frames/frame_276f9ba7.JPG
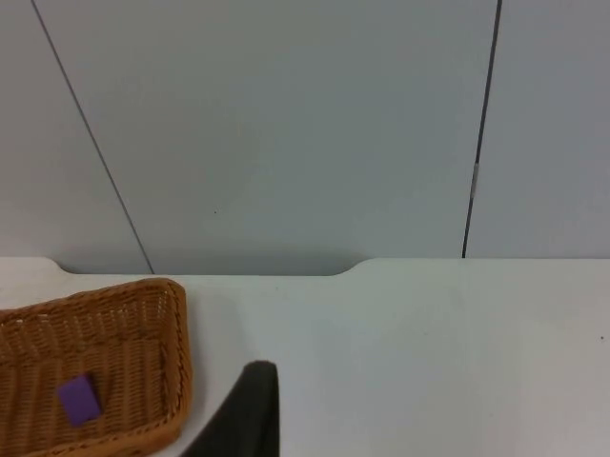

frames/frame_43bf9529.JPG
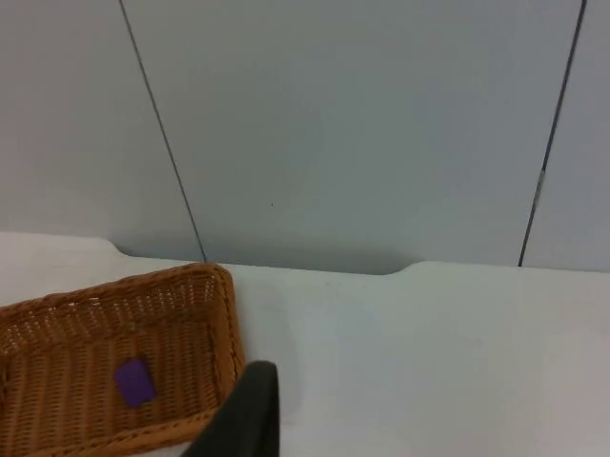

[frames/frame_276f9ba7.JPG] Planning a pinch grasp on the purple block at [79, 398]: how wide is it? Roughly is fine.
about 3 cm

